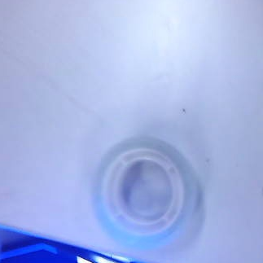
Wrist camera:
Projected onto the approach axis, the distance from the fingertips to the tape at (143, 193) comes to 6 centimeters.
